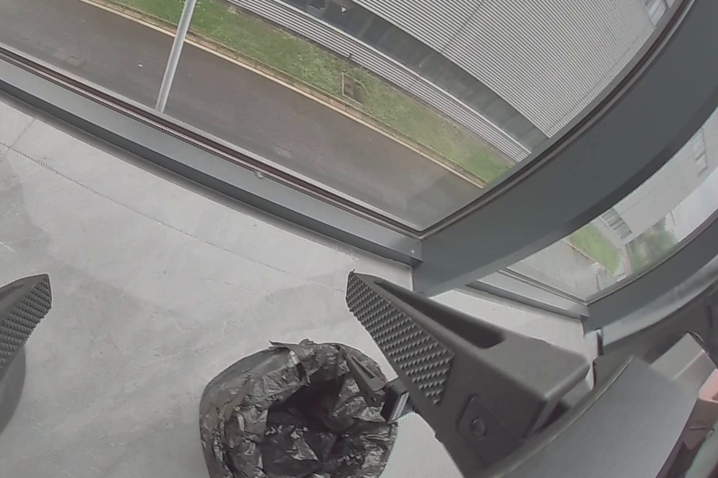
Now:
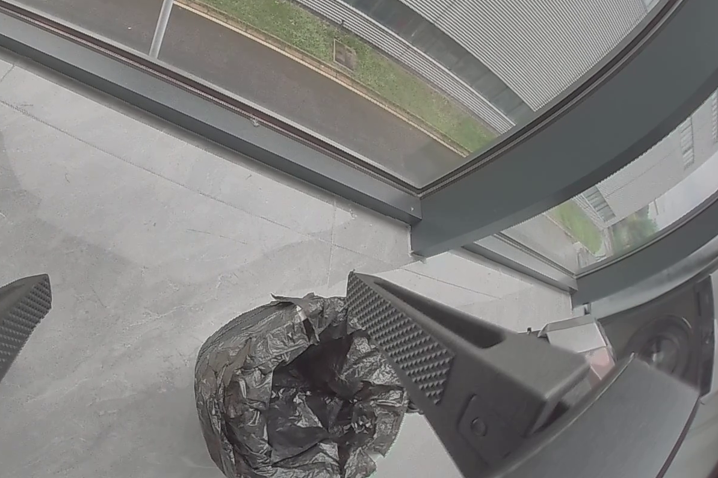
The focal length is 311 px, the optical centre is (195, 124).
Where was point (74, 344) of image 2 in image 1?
[89, 382]
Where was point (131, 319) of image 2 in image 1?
[142, 360]
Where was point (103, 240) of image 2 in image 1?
[117, 286]
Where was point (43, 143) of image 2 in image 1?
[61, 194]
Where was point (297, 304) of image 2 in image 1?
[291, 349]
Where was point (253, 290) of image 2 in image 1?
[256, 334]
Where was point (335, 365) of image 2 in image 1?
[328, 404]
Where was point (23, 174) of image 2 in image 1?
[42, 223]
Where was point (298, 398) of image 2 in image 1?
[296, 434]
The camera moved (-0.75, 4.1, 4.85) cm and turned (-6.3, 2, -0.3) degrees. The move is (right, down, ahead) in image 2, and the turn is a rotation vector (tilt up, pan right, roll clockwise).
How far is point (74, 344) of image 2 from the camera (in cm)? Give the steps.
Same point in image 1: (89, 382)
Lens distortion: too large to triangulate
Depth ~ 39.6 cm
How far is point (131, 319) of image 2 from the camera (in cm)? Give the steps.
Same point in image 1: (142, 360)
Lens distortion: too large to triangulate
Depth ~ 44.2 cm
